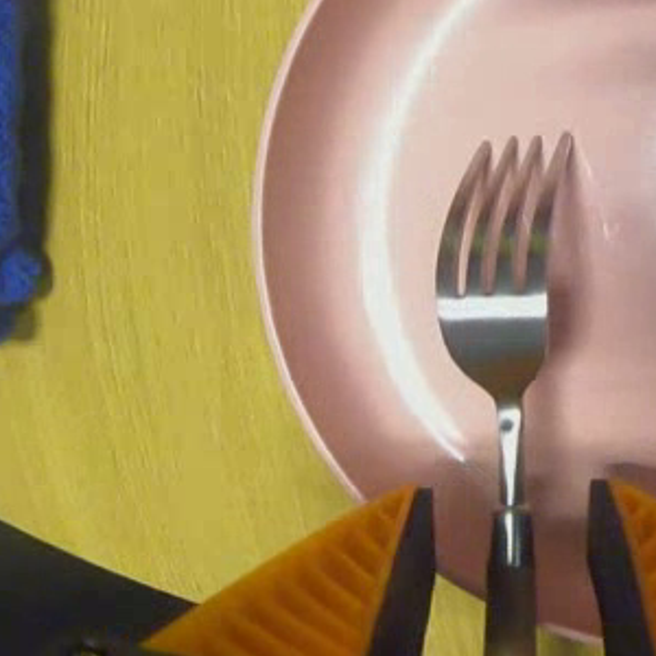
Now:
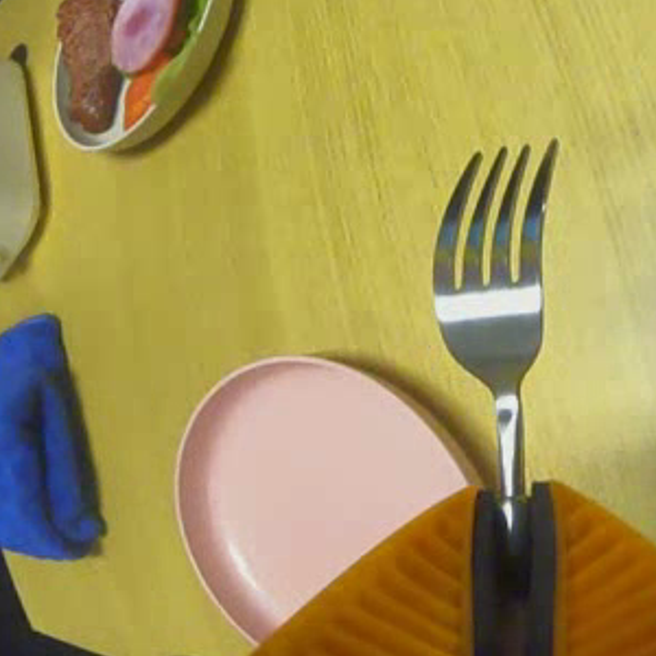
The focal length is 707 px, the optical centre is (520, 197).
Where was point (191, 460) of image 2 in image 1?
[326, 36]
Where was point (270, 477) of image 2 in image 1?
[535, 72]
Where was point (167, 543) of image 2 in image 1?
[180, 286]
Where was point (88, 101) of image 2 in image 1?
out of view
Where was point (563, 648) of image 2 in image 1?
on the gripper
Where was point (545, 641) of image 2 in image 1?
on the gripper
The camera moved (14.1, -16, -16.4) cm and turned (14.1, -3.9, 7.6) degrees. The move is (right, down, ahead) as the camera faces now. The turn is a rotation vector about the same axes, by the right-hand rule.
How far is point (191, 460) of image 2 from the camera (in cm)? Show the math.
Match in image 1: (326, 36)
Lens distortion: too large to triangulate
Depth by eye ≈ 32.3 cm
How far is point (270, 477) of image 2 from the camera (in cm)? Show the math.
Match in image 1: (535, 72)
Lens distortion: too large to triangulate
Depth by eye ≈ 31.9 cm
